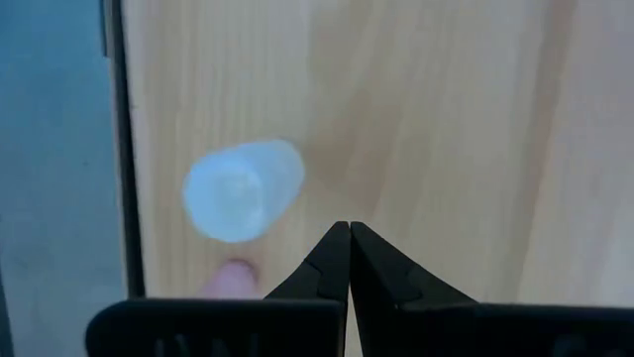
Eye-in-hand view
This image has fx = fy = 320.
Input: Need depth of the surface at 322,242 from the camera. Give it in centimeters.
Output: Approximately 8.5 cm.
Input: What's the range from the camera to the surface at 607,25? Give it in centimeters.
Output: Roughly 17.4 cm.
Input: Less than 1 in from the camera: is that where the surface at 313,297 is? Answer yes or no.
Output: no
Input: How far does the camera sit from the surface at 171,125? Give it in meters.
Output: The depth is 0.166 m.
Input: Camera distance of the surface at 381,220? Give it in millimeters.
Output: Estimated at 165 mm.
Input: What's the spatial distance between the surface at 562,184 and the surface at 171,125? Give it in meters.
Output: Estimated: 0.229 m.
